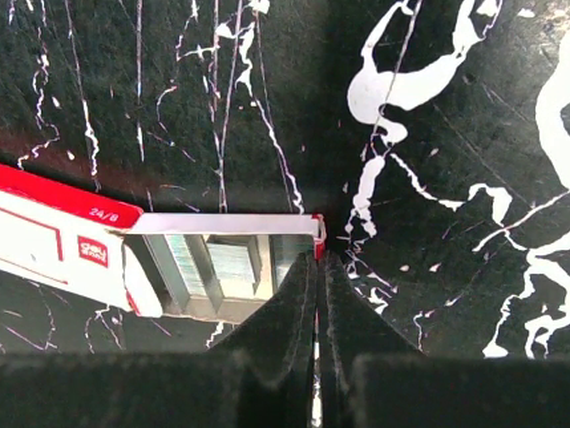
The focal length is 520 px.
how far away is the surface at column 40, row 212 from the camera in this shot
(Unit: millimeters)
About 153 mm
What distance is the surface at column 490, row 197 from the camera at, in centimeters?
About 12.3 cm
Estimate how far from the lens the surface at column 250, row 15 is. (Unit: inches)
About 4.3 in
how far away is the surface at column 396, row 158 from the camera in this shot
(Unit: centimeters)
About 12.3 cm
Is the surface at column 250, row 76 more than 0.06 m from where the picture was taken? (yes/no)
Yes
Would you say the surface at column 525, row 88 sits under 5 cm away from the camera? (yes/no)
No
